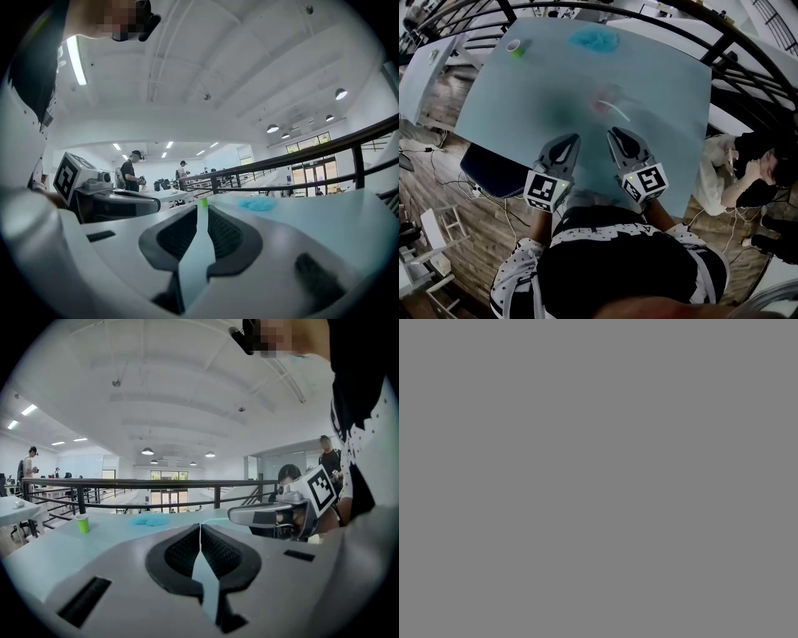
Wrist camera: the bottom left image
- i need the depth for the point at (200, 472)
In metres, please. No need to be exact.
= 7.62
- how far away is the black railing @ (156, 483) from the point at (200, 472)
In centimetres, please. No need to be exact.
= 691
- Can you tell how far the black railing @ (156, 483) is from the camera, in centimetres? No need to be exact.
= 75
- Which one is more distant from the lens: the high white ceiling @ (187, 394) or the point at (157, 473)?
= point at (157, 473)
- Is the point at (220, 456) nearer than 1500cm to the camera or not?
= Yes.
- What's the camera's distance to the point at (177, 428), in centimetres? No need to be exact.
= 464
